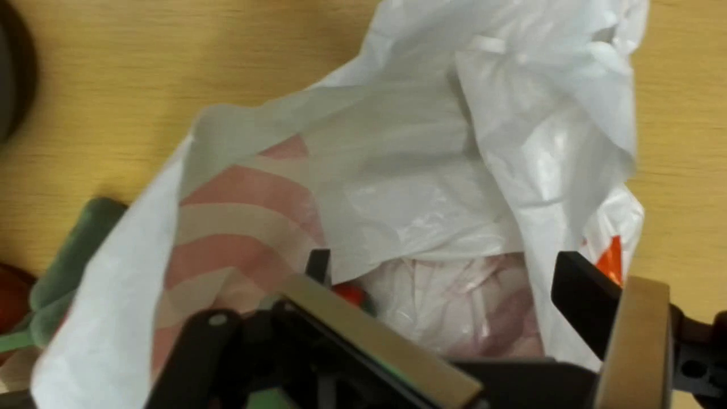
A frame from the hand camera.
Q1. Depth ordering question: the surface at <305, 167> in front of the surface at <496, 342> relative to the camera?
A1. yep

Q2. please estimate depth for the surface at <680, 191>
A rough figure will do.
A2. 313 mm

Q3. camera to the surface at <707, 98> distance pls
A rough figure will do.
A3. 299 mm

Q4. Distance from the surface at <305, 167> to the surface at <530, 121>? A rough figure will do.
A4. 143 mm

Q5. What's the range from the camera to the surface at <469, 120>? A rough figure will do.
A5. 278 mm

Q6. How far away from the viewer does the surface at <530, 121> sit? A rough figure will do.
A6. 253 mm

